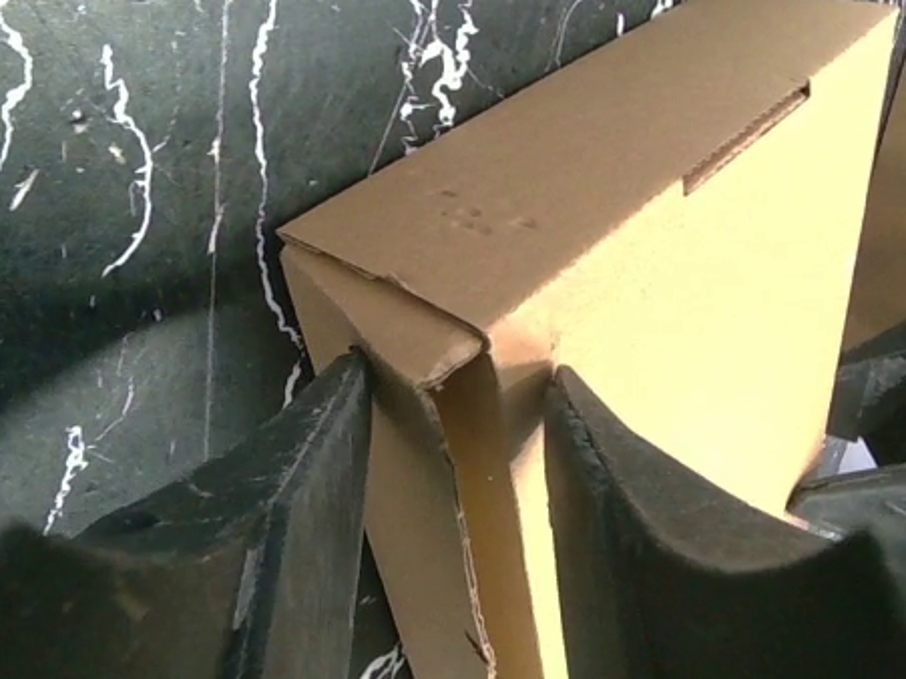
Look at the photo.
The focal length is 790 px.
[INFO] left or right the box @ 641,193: Right
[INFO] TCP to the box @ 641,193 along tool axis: 3 centimetres
